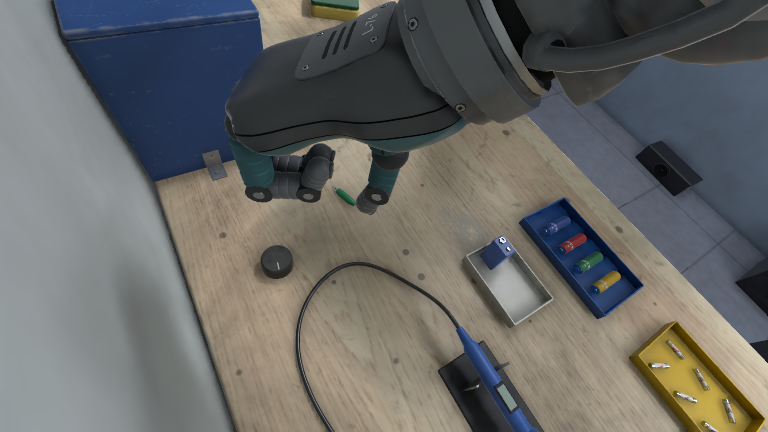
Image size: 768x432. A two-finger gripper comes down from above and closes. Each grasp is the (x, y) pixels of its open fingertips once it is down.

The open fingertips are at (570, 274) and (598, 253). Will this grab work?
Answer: Yes

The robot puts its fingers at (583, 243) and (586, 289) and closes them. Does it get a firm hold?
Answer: No

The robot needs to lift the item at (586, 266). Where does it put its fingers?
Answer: [[576, 254], [593, 274]]

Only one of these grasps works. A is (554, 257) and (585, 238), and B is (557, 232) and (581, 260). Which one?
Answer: A

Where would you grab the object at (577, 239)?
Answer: [[560, 236], [577, 255]]

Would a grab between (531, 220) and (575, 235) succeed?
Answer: No

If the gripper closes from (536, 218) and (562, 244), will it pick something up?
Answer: No

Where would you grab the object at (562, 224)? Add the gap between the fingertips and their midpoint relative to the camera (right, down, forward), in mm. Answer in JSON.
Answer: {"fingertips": [[545, 219], [561, 237]], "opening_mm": 35, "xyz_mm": [254, 18, 521]}

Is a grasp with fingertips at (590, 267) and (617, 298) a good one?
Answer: No

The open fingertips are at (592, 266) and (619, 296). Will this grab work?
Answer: No

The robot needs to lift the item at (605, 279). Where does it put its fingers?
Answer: [[592, 273], [611, 294]]

